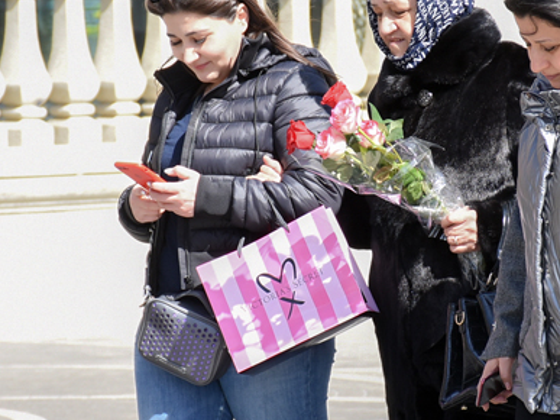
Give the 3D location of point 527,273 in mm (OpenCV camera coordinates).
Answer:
(527, 134, 6557)

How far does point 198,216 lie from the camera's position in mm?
7273

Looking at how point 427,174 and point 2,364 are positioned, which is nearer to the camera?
point 427,174

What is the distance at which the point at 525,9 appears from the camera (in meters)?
6.51

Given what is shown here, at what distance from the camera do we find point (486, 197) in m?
7.36

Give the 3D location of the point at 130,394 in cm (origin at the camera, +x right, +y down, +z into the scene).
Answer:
(-72, 89, 1479)

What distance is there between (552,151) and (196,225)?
121 cm

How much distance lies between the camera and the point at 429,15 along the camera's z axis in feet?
24.3

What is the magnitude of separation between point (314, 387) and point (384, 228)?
492 millimetres

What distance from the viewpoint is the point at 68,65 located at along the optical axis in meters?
18.7

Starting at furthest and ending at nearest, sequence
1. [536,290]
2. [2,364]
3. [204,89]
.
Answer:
[2,364] → [204,89] → [536,290]

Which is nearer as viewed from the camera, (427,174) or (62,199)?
(427,174)

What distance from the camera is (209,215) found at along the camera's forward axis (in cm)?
720

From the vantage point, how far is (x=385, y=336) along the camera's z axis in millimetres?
7753

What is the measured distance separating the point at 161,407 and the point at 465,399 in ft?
2.56

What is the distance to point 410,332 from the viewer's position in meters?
7.55

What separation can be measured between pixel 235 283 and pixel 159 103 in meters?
0.69

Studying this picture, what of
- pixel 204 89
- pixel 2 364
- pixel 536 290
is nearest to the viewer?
pixel 536 290

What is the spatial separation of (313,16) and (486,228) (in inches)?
523

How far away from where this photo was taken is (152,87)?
1923 centimetres

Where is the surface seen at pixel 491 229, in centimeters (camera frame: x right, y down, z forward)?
(50, 5, 729)

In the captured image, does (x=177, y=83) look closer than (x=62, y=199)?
Yes

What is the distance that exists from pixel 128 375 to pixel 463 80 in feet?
27.6
